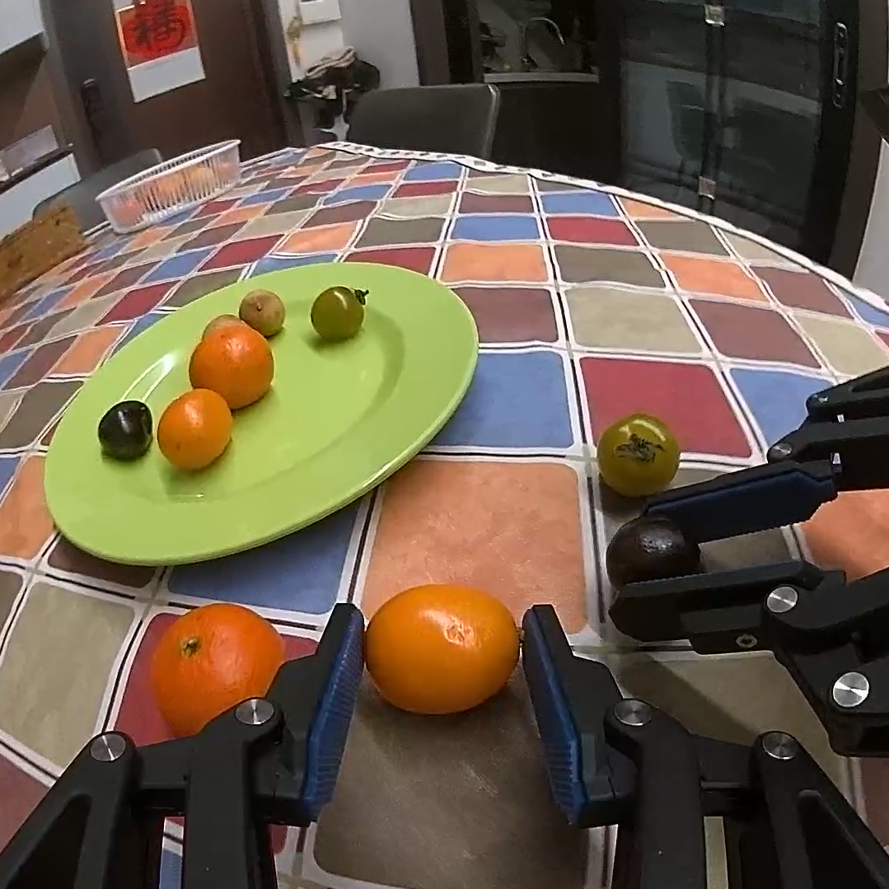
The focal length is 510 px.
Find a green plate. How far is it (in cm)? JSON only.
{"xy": [345, 414], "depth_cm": 20.8}
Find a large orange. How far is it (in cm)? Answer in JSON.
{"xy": [441, 644], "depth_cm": 10.7}
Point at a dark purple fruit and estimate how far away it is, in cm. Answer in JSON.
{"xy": [647, 548], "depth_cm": 12.7}
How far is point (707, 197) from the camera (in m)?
1.050
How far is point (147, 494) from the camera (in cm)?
18.5
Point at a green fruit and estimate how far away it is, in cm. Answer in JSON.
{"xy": [340, 310], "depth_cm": 23.7}
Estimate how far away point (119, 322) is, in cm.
33.7
